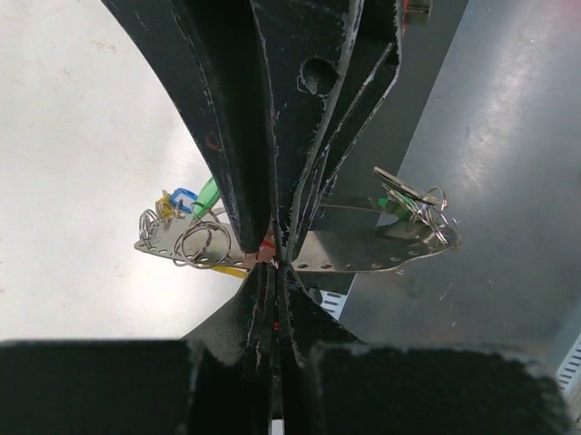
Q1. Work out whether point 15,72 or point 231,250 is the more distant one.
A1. point 15,72

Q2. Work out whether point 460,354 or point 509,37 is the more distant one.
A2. point 509,37

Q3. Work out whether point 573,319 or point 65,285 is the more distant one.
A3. point 573,319

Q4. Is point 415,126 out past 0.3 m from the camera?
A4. Yes.

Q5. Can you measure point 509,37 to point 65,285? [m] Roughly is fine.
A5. 0.56

